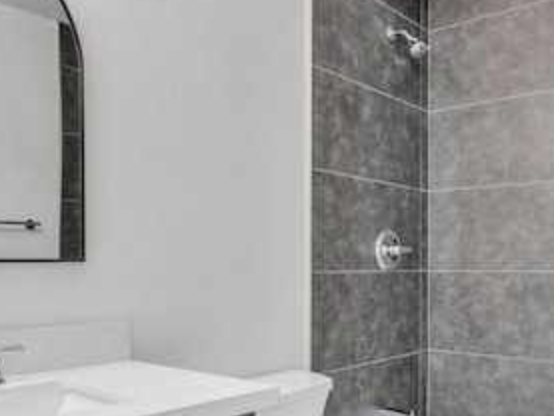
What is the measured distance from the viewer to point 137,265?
5.54 feet

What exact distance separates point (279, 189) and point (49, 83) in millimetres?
813

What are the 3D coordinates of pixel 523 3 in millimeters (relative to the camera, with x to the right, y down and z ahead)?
(1082, -889, 2576)

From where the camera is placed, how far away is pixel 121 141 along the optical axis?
1.69 meters

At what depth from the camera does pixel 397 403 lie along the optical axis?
252cm

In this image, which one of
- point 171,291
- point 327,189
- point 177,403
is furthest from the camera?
point 327,189

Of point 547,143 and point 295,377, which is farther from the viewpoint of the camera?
point 547,143

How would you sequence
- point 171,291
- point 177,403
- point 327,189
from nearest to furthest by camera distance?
point 177,403 → point 171,291 → point 327,189

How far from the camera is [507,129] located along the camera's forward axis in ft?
8.43

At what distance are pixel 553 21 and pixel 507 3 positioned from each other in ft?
0.79

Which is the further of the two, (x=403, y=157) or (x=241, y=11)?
(x=403, y=157)

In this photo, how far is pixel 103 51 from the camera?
5.48ft

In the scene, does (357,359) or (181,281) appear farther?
(357,359)

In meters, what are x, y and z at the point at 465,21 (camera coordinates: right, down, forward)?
(0.88, -0.86, 2.77)

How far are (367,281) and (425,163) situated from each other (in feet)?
2.44

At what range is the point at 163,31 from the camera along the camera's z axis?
1.81 m

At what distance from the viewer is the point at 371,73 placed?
2532 millimetres

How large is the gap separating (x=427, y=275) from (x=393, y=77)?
926 millimetres

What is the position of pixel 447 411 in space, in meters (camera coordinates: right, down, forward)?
(0.80, 0.95, 2.64)

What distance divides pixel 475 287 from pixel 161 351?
1516mm

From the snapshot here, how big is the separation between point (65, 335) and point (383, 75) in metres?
1.71

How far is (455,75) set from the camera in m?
2.78

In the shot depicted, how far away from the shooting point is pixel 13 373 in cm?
140
